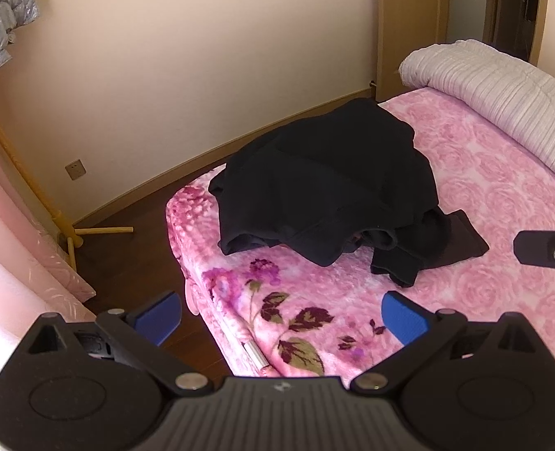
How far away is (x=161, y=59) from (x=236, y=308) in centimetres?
143.1

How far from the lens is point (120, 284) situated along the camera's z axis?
1.510 m

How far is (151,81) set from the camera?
1.425 m

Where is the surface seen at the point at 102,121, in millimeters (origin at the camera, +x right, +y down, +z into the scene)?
(-965, -571, 1408)

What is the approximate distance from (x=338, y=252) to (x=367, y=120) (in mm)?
362

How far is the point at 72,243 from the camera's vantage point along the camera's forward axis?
1.557 metres

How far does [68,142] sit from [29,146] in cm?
24.7

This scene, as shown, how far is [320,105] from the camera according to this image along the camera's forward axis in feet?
7.104

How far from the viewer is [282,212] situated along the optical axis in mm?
504

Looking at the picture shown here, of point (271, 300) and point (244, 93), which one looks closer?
point (271, 300)

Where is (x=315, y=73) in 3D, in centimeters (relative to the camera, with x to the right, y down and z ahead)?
(26.5, -106.9, 194.1)

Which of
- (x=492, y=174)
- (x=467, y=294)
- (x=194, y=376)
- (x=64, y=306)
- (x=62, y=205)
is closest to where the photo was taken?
(x=194, y=376)

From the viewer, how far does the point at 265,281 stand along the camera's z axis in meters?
0.553

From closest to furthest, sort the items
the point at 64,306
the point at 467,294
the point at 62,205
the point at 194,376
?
the point at 194,376 → the point at 467,294 → the point at 64,306 → the point at 62,205

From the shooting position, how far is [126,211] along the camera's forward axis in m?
1.834

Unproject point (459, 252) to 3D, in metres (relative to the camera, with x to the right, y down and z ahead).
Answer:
(0.351, 0.052, 0.510)

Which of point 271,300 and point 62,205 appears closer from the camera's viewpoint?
point 271,300

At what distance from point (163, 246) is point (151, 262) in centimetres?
11.9

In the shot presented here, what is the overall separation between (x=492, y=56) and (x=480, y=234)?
2.598 feet

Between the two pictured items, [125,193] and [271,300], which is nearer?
[271,300]

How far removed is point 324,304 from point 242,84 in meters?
1.616

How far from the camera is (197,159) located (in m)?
1.913

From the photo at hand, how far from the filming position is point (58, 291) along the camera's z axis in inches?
42.69
